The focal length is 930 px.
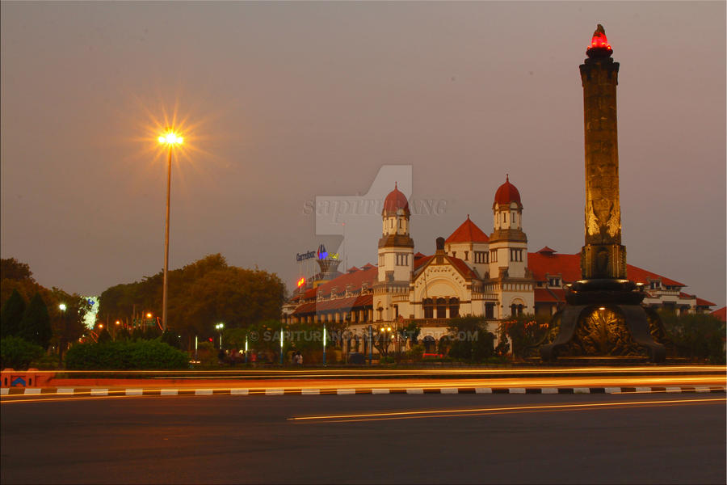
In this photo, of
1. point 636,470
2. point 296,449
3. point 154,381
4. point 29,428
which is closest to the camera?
point 636,470

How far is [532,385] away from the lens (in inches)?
926

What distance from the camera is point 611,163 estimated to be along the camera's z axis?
37.0 m

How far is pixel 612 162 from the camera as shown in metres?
37.0

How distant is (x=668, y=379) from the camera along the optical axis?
90.4ft

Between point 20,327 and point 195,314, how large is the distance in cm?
4413

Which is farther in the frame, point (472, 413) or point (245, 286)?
point (245, 286)

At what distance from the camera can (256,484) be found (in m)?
7.53

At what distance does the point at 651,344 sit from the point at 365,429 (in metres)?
25.0

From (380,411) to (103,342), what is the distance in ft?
52.7

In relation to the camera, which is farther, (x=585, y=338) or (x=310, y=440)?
(x=585, y=338)

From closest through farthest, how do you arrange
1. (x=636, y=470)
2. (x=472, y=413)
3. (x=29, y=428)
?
(x=636, y=470)
(x=29, y=428)
(x=472, y=413)

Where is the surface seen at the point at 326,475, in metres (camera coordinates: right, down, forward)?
(-0.32, 2.01, 8.01)

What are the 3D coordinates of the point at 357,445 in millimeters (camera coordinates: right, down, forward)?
(-66, 2221, 10172)

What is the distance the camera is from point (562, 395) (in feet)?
69.2

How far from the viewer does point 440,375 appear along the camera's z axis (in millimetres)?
30234

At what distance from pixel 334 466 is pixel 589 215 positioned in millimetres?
30412

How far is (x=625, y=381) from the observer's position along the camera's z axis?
2662 centimetres

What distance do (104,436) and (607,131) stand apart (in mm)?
29812

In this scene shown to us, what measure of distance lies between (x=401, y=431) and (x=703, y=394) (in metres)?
12.2

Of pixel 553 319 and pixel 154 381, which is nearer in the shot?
pixel 154 381

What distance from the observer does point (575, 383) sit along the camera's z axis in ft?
80.4

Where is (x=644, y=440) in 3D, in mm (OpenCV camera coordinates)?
(3222, 2276, 10680)
